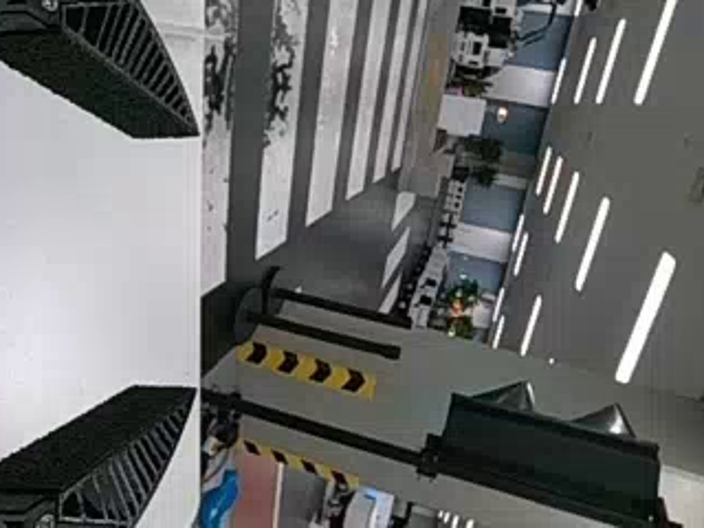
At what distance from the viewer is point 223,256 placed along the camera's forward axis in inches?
90.35

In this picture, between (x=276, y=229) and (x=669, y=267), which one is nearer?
(x=276, y=229)

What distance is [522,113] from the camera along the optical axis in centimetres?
1304.8

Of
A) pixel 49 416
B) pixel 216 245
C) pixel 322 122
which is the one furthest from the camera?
pixel 322 122

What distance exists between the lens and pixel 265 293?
2.89m

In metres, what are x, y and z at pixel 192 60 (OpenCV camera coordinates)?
(-0.180, -0.230, 0.541)

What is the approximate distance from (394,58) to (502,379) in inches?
132.47

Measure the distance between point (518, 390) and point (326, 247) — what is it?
2330 mm

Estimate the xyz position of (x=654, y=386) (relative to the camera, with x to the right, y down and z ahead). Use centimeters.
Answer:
(226.0, 91.4, 346.8)

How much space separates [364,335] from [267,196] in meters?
1.15

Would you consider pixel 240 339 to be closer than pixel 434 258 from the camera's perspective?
Yes

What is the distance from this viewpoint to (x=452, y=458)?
1.67 meters

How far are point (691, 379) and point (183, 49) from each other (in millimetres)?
3551

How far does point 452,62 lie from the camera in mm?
8508

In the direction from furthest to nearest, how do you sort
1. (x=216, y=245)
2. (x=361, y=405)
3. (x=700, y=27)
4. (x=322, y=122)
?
(x=700, y=27) → (x=322, y=122) → (x=361, y=405) → (x=216, y=245)

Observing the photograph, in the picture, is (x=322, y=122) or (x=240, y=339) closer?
(x=240, y=339)

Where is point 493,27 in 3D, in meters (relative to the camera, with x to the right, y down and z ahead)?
(2.570, -4.289, 8.485)

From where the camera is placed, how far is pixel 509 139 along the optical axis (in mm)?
13291

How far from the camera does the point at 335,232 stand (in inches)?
160.51

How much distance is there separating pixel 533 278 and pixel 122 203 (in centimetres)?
980.1

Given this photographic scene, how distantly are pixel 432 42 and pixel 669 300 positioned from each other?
14.668 ft

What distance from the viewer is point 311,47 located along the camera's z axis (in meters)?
2.72

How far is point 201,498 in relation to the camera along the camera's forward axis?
8.691 feet
